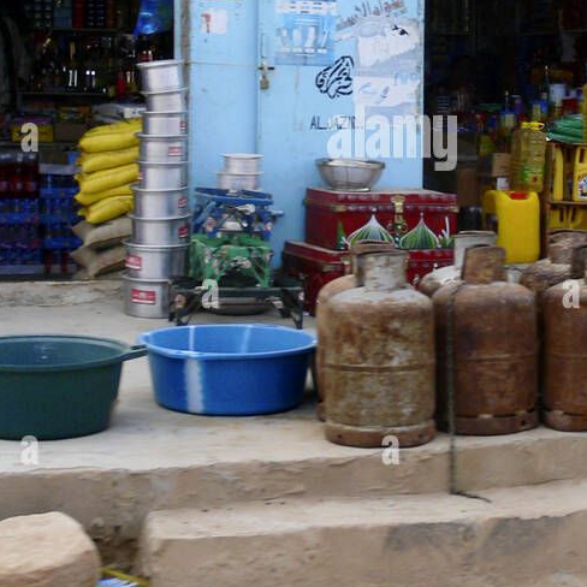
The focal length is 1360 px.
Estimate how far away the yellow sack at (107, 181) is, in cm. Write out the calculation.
Opposite edges: (76, 196), (138, 172)
Physical span ≈ 41.8 cm
Apparent span = √((138 − 76)² + (196 − 172)²) = 66 px
Distance from the camera = focal length × physical span / apparent span = 1360 × 41.8 / 66 = 861.3 cm
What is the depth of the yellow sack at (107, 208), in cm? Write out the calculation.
Opposite edges: (84, 217), (133, 200)
Physical span ≈ 32.7 cm
Apparent span = √((133 − 84)² + (217 − 200)²) = 52 px
Distance from the camera = focal length × physical span / apparent span = 1360 × 32.7 / 52 = 855.2 cm
